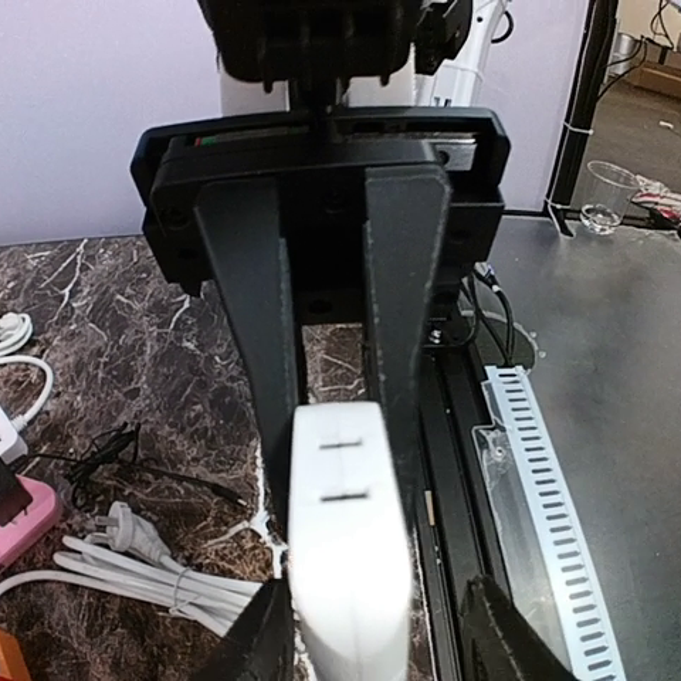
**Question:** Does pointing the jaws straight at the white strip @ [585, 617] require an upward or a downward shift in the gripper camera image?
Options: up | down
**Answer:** down

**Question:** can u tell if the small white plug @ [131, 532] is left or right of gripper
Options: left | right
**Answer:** left

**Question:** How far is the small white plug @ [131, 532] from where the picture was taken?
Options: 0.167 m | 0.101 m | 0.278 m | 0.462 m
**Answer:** 0.278 m

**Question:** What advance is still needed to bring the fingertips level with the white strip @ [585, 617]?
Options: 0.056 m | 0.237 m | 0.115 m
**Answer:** 0.115 m

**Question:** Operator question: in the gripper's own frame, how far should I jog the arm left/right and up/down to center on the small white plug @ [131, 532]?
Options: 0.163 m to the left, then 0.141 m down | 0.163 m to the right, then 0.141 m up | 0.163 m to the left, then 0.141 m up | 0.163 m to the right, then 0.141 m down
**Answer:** 0.163 m to the left, then 0.141 m down

